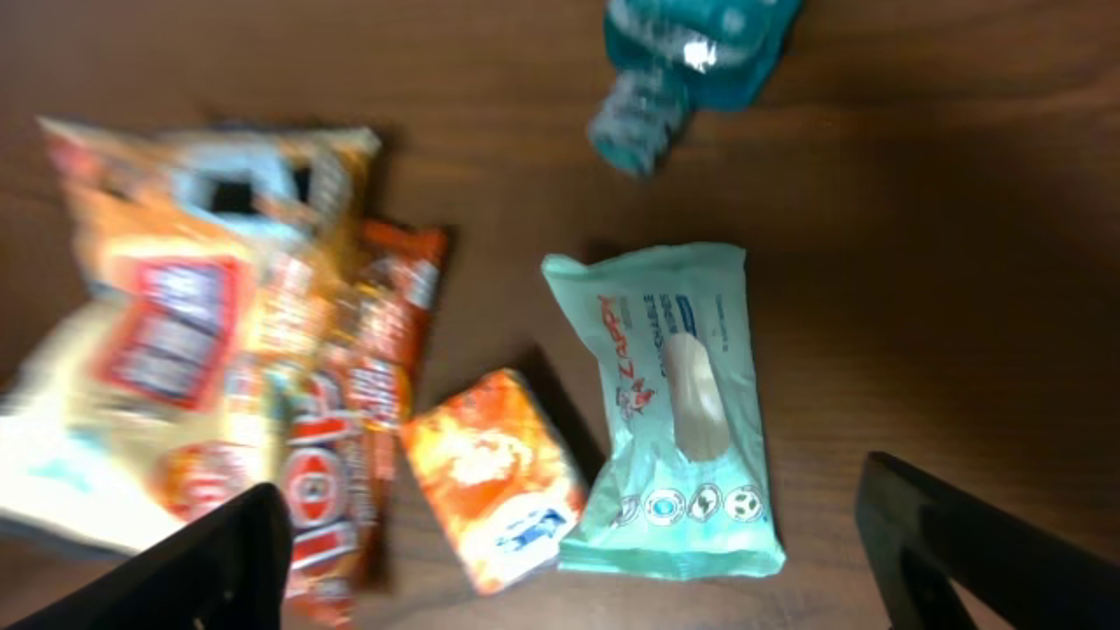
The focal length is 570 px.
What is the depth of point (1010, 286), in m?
0.215
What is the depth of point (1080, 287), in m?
0.210
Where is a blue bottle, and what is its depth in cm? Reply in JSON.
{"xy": [693, 49], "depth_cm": 22.3}
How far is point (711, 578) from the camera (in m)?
0.217
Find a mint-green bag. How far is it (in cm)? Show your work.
Position in the image: (678, 517)
Edge pixels: (654, 250), (673, 578)
Apparent size = sqrt((673 - 654)**2 + (578 - 250)**2) = 329 px
Physical size ~ 11.9 cm
Depth = focal length * physical size / apparent size = 570 * 11.9 / 329 = 20.6 cm
